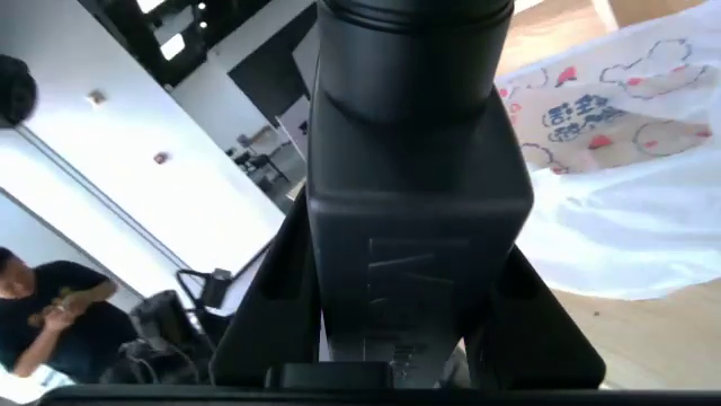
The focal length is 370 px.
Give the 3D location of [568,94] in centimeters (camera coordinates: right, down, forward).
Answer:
(27.1, -14.0, 48.6)

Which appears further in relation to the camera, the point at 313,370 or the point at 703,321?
the point at 703,321

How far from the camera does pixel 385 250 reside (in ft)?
0.216

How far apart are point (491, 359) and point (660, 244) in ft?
0.877

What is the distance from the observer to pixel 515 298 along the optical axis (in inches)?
3.31

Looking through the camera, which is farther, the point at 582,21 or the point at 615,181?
the point at 582,21

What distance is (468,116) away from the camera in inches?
2.63

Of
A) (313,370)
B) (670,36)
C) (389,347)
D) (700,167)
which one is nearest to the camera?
(313,370)

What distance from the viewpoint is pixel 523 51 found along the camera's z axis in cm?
82.4

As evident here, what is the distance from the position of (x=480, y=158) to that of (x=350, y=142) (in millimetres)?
22

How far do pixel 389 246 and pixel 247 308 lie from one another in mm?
32

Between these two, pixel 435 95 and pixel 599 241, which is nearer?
pixel 435 95

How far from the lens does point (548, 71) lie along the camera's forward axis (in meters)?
0.446

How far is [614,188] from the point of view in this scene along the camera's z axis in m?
0.260

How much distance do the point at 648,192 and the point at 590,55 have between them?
25.5 centimetres

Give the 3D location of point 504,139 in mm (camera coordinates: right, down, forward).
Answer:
(25, -11, 66)

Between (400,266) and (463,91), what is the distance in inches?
1.29

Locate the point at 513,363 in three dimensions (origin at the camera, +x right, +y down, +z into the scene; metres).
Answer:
(0.028, 0.029, 0.067)

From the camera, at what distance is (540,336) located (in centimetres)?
7.2

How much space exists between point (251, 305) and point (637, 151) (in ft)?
1.439

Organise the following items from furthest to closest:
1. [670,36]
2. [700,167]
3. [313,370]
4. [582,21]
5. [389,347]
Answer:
1. [582,21]
2. [670,36]
3. [700,167]
4. [389,347]
5. [313,370]

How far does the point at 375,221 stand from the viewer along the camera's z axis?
0.060m

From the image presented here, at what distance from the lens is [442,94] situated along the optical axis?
6.2 cm
